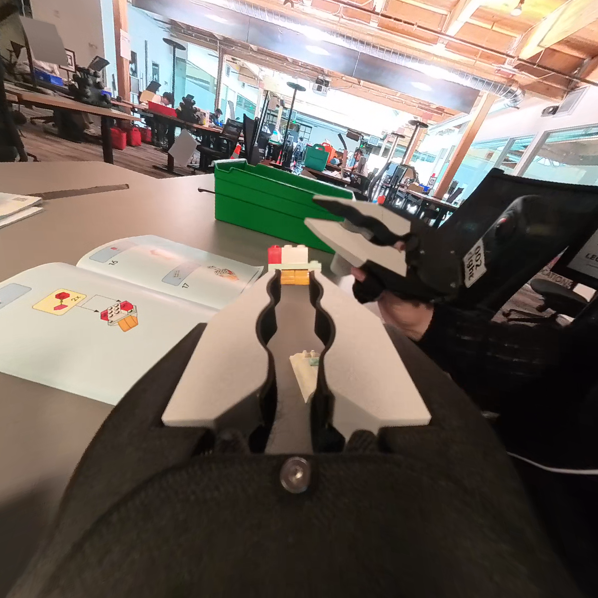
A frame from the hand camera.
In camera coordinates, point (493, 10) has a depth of 3.9 m.
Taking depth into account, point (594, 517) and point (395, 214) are 0.3 m apart.
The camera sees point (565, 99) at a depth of 4.5 m.
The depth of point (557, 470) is 0.2 m.
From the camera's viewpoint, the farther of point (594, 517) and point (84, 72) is point (84, 72).
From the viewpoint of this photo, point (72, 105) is 2.1 m away.
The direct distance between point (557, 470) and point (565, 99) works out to 7.2 m.
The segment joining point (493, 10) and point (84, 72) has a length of 5.6 m.
